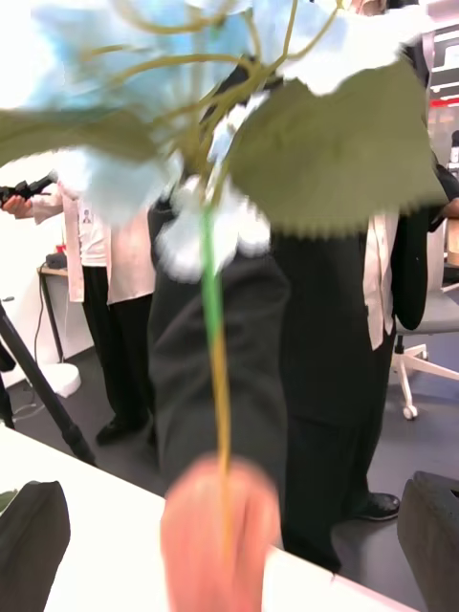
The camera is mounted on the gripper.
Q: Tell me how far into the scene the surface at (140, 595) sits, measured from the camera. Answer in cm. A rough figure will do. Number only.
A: 42
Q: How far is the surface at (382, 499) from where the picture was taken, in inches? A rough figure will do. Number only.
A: 53
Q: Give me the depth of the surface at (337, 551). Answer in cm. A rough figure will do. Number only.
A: 122
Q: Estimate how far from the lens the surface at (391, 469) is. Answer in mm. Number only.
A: 1535
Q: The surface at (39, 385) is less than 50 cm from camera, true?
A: No
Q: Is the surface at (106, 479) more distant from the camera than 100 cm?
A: No
